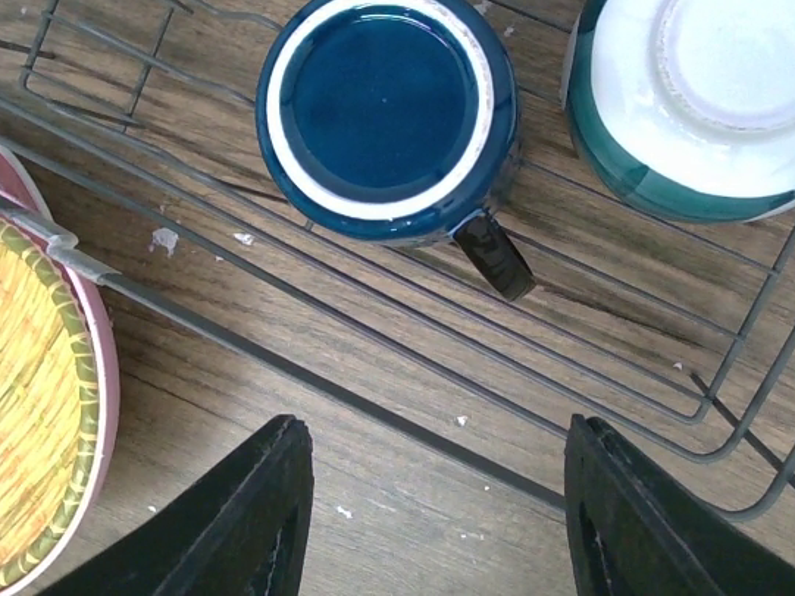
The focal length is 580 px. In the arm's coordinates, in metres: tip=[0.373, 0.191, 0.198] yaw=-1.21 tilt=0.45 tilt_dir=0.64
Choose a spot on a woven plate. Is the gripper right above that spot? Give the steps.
Woven plate: at (28, 361)
Going straight down, the gripper lands at: (485, 318)
Error right in the picture ≈ -0.207 m
Error up in the picture ≈ -0.021 m
Picture right, in the arm's axes = (cos(yaw), sin(yaw)) = (cos(-1.21), sin(-1.21)) = (0.353, -0.936)
Picture up, in the arm's axes = (-sin(yaw), cos(yaw)) = (0.936, 0.353)
Move = error right · picture right + error up · picture up = -0.207 · (0.353, -0.936) + (-0.021) · (0.936, 0.353) = (-0.093, 0.186) m
Target = tip + move = (0.373, 0.191) + (-0.093, 0.186) = (0.280, 0.377) m
Distance to move = √((-0.093)² + 0.186²) = 0.208 m
Lined up (within 0.02 m)? 0.208 ≥ 0.02, so no
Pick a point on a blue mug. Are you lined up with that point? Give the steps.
Blue mug: at (388, 119)
Going straight down, the gripper lands at: (485, 318)
Error right in the picture ≈ -0.025 m
Error up in the picture ≈ 0.072 m
Picture right, in the arm's axes = (cos(yaw), sin(yaw)) = (cos(-1.21), sin(-1.21)) = (0.353, -0.936)
Picture up, in the arm's axes = (-sin(yaw), cos(yaw)) = (0.936, 0.353)
Move = error right · picture right + error up · picture up = -0.025 · (0.353, -0.936) + 0.072 · (0.936, 0.353) = (0.059, 0.049) m
Target = tip + move = (0.373, 0.191) + (0.059, 0.049) = (0.432, 0.240) m
Distance to move = √(0.059² + 0.049²) = 0.077 m
Lined up (within 0.02 m)? 0.077 ≥ 0.02, so no
